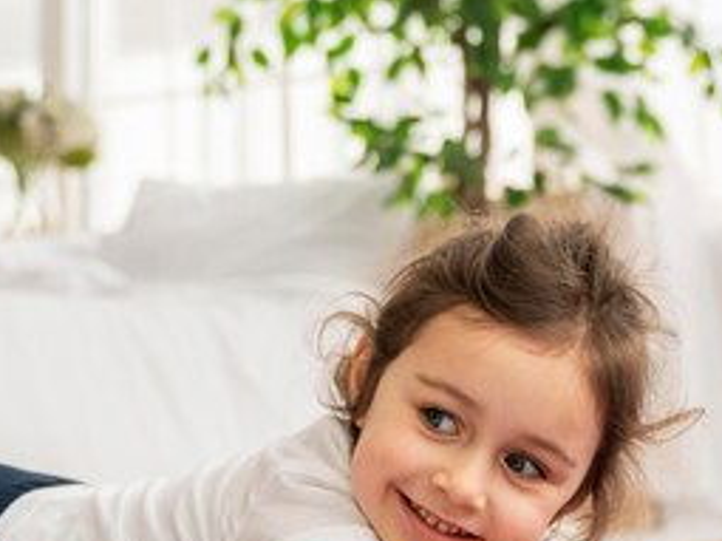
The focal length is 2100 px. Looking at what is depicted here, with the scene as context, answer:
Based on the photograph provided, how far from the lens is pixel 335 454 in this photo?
1481mm

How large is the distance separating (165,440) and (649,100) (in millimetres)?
1650

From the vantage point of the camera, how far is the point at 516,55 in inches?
152

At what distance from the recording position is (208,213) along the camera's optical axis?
400 centimetres

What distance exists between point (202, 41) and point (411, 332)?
3.85 meters

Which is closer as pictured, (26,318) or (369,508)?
(369,508)

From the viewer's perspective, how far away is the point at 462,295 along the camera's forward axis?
1.42 metres

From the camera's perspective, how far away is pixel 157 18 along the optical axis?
5.36m

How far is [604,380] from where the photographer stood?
141 centimetres

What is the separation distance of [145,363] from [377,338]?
1850 millimetres

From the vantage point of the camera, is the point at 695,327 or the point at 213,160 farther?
the point at 213,160

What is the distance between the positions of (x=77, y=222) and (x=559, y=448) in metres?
4.10

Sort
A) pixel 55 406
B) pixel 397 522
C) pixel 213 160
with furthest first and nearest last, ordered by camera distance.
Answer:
pixel 213 160 → pixel 55 406 → pixel 397 522

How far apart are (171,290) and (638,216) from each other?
41.6 inches

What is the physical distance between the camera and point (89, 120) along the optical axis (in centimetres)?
450

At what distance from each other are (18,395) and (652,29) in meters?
1.45

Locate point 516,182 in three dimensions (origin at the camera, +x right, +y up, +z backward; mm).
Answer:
(326, 183, -4409)

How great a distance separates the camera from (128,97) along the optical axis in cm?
539

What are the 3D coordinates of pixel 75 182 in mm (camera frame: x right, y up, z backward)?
(-735, 225, -5381)

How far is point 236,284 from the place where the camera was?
12.4ft

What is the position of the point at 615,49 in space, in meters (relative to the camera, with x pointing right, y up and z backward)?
(0.48, 0.41, -3.95)

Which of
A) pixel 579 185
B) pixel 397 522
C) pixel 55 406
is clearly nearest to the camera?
pixel 397 522
